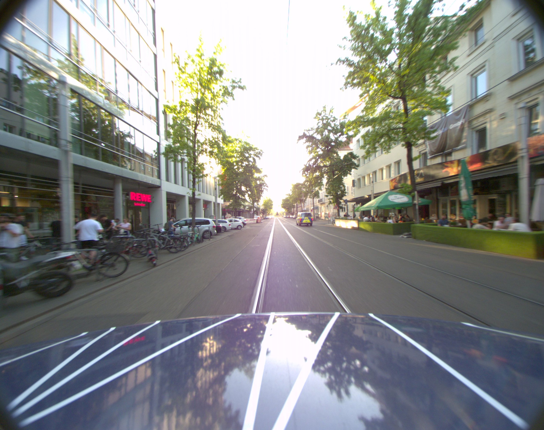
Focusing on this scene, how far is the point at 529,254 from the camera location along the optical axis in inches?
242

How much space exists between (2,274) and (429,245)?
48.2 ft

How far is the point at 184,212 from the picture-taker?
1932cm

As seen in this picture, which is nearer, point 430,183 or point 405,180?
point 430,183

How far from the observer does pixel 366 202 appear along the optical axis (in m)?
28.8

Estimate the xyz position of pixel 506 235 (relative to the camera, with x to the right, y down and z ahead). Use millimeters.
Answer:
(8342, 645, 6826)

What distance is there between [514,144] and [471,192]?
264 centimetres

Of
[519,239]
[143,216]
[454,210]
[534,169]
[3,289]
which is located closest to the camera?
[3,289]

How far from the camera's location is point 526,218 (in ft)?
25.9

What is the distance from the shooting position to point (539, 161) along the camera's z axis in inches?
316

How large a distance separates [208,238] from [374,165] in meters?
23.3

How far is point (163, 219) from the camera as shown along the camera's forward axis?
15.7 meters

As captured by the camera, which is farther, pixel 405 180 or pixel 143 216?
pixel 143 216

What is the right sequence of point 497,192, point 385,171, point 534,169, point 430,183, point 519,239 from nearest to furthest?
point 519,239
point 534,169
point 497,192
point 430,183
point 385,171

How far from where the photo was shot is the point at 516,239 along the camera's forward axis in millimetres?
6461

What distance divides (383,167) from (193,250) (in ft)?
78.2

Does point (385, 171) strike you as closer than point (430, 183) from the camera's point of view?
No

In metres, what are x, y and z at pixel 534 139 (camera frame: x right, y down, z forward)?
(11.31, -3.35, 8.26)

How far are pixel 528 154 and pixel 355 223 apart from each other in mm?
11987

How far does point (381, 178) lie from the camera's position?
2473 cm

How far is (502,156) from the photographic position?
9470 mm

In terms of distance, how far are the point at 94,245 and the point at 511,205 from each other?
20.2 metres

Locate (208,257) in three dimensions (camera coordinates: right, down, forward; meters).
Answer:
(-2.84, 1.78, 8.36)
